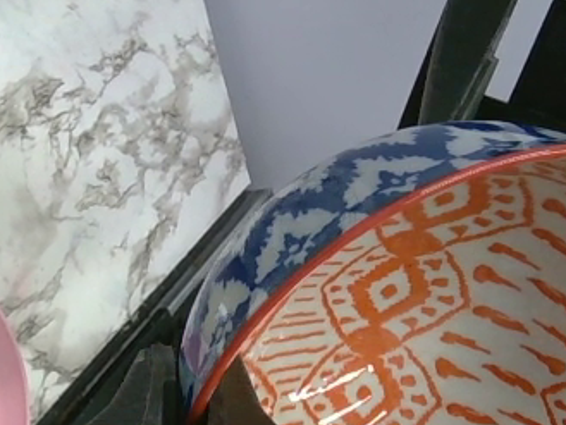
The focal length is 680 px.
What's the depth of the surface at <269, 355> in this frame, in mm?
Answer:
Roughly 166 mm.
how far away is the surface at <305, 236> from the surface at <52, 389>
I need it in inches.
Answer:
~17.3 in
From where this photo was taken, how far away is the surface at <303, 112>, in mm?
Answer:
The surface at <303, 112> sits about 846 mm away.
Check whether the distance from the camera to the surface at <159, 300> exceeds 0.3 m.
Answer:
Yes
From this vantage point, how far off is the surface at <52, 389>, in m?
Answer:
The depth is 0.487 m.
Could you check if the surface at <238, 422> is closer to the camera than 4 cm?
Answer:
No
